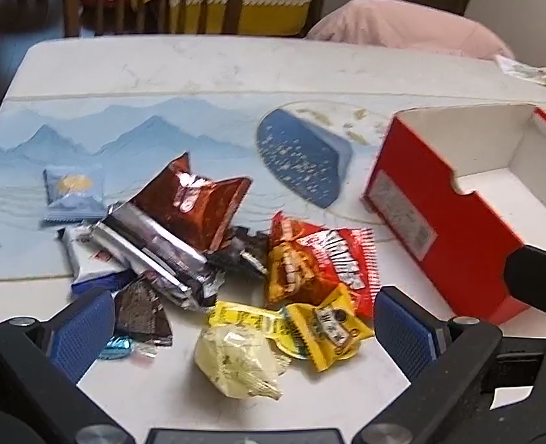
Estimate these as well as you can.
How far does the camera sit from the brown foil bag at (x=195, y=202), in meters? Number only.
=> 0.409
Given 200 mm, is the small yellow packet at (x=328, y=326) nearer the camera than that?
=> No
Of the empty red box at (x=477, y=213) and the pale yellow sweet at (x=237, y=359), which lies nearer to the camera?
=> pale yellow sweet
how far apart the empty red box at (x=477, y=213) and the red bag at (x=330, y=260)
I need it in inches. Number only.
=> 5.3
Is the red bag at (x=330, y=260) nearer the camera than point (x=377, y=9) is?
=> Yes
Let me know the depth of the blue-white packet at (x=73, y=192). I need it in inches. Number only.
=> 16.6
